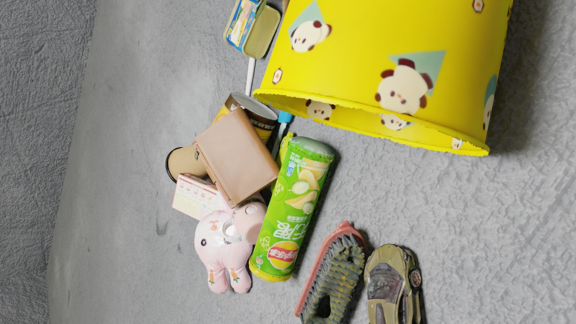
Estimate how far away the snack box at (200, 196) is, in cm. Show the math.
Edge pixels: (175, 185), (228, 207)
Actual size ≈ 11.5 cm
Size in pixels = √((228 - 175)² + (207 - 185)²) = 57 px
Focal length ≈ 410 px
Depth = focal length · actual size / size in pixels = 410 · 11.5 / 57 = 82.7 cm
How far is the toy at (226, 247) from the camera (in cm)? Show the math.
Edge pixels: (214, 211), (243, 293)
Actual size ≈ 16.2 cm
Size in pixels = √((243 - 214)² + (293 - 211)²) = 87 px
Depth = focal length · actual size / size in pixels = 410 · 16.2 / 87 = 76.3 cm
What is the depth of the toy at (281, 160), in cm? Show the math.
Edge pixels: (293, 132), (270, 191)
Actual size ≈ 10.2 cm
Size in pixels = √((293 - 270)² + (191 - 132)²) = 63 px
Depth = focal length · actual size / size in pixels = 410 · 10.2 / 63 = 66.4 cm
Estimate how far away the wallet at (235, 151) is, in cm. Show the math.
Edge pixels: (215, 122), (258, 192)
Actual size ≈ 13.1 cm
Size in pixels = √((258 - 215)² + (192 - 122)²) = 82 px
Depth = focal length · actual size / size in pixels = 410 · 13.1 / 82 = 65.5 cm
